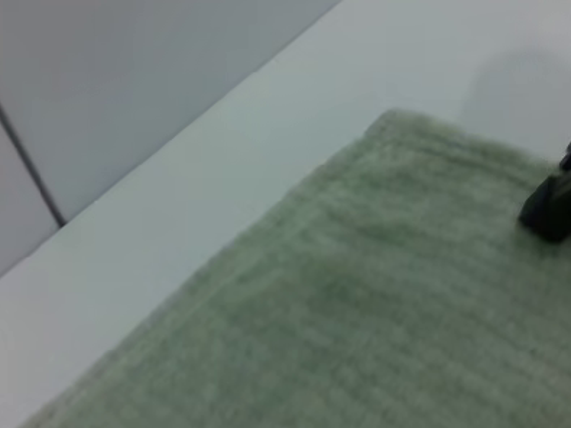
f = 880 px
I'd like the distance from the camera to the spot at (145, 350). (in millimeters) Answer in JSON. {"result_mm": 365}
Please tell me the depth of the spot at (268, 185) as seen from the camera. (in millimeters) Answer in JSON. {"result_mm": 431}
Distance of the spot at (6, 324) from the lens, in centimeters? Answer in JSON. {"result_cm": 40}
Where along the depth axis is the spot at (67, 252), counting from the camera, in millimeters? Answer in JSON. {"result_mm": 432}
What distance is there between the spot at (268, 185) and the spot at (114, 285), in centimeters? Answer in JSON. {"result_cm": 9}
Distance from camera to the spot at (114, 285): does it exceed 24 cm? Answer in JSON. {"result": true}
